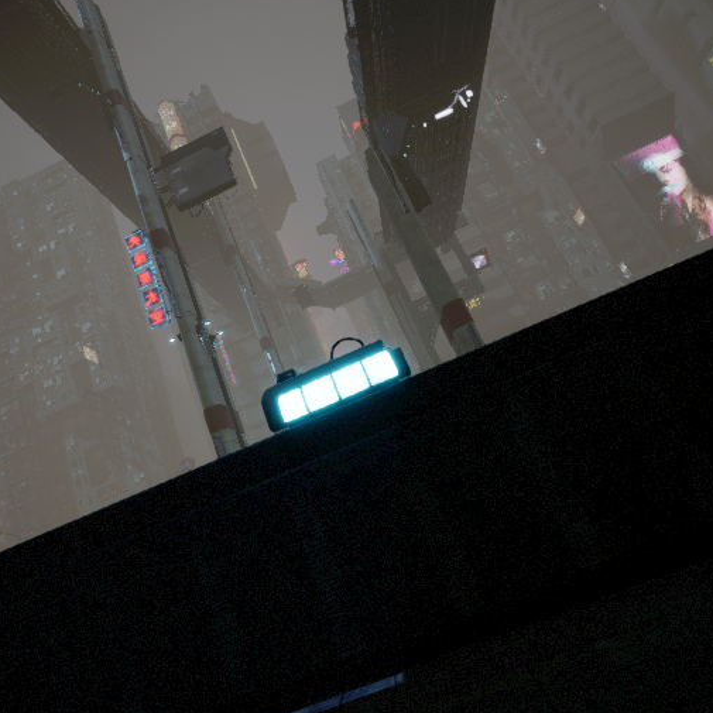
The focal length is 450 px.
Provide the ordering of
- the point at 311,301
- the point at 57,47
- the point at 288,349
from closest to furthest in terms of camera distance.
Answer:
1. the point at 57,47
2. the point at 311,301
3. the point at 288,349

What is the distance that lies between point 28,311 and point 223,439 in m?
74.4

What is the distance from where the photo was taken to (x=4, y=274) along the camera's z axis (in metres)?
74.5

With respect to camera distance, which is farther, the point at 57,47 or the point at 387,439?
the point at 57,47

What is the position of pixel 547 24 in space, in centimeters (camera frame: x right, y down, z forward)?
(2519, -4422, 6582)

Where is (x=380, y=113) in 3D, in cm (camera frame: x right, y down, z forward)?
(102, -1140, 2233)

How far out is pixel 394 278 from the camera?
36933 millimetres

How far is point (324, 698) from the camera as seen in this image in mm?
3120

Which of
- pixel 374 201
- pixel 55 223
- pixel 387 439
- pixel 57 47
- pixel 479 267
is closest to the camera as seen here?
pixel 387 439

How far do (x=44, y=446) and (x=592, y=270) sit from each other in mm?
80730

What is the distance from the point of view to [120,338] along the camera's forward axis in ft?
223

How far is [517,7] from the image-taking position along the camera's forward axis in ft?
221

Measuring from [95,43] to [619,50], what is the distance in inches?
2560

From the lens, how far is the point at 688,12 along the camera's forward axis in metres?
77.4

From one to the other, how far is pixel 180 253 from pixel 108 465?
182 ft

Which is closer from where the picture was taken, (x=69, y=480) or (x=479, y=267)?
(x=479, y=267)

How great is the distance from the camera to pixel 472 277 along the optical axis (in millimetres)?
35988

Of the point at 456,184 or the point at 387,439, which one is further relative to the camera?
the point at 456,184

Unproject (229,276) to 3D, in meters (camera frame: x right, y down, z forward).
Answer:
(-14.03, -8.67, 49.13)

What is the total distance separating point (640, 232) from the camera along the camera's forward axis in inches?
2406

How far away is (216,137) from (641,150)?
69758 mm

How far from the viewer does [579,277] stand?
2363 inches

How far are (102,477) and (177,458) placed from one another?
35.6ft
